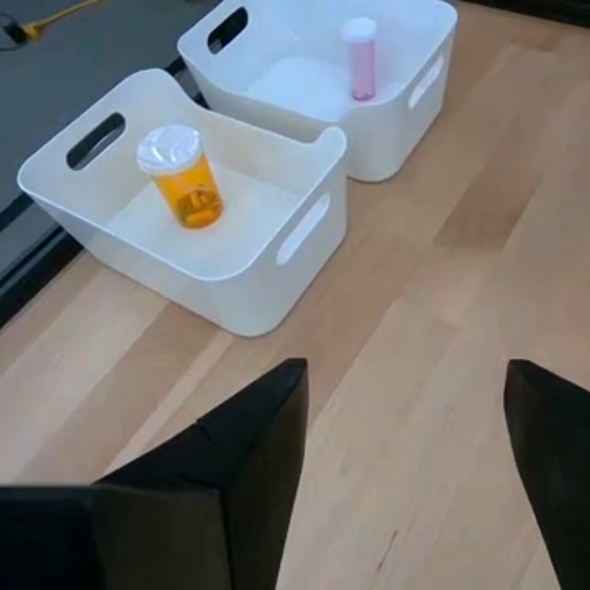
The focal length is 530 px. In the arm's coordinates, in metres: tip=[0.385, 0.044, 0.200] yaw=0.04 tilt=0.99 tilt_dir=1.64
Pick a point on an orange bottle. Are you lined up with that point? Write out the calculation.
Orange bottle: pixel (181, 172)
Spot straight below the gripper: (397, 573)
Offset right in the picture ≈ -0.137 m
Offset up in the picture ≈ 0.235 m
Picture right, in the arm's axes = (cos(yaw), sin(yaw)) = (cos(0.04), sin(0.04)) = (0.999, 0.040)
Picture up, in the arm's axes = (-sin(yaw), cos(yaw)) = (-0.040, 0.999)
Move = offset right × picture right + offset up × picture up = -0.137 × (0.999, 0.040) + 0.235 × (-0.040, 0.999) = (-0.146, 0.229) m
Goal = tip + move = (0.385, 0.044) + (-0.146, 0.229) = (0.239, 0.273) m
Length of the move = √((-0.146)² + 0.229²) = 0.272 m
Lined up (within 0.02 m)? 0.272 ≥ 0.02, so no
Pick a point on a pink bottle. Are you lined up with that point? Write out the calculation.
Pink bottle: pixel (361, 58)
Spot straight below the gripper: (397, 573)
Offset right in the picture ≈ -0.013 m
Offset up in the picture ≈ 0.382 m
Picture right, in the arm's axes = (cos(yaw), sin(yaw)) = (cos(0.04), sin(0.04)) = (0.999, 0.040)
Picture up, in the arm's axes = (-sin(yaw), cos(yaw)) = (-0.040, 0.999)
Move = offset right × picture right + offset up × picture up = -0.013 × (0.999, 0.040) + 0.382 × (-0.040, 0.999) = (-0.028, 0.381) m
Goal = tip + move = (0.385, 0.044) + (-0.028, 0.381) = (0.357, 0.425) m
Length of the move = √((-0.028)² + 0.381²) = 0.382 m
Lined up (within 0.02 m)? 0.382 ≥ 0.02, so no
